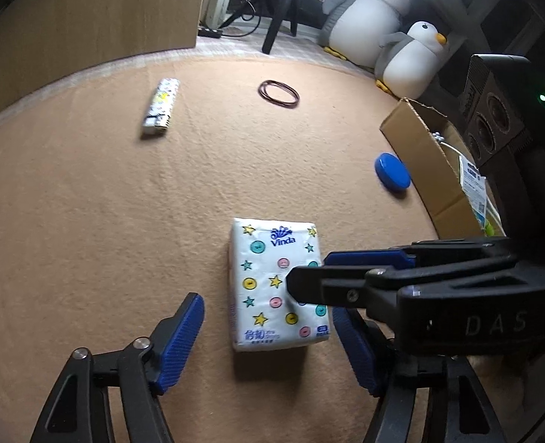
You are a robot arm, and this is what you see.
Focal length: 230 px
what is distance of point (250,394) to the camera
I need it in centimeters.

That's 11.4 cm.

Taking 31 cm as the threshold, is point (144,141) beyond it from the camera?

Nope

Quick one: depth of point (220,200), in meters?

The camera is 0.165 m from point (220,200).

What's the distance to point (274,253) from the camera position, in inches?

Close to 5.1 in.

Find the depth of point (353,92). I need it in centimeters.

Roughly 32.5 cm from the viewpoint.

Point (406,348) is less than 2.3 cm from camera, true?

Nope

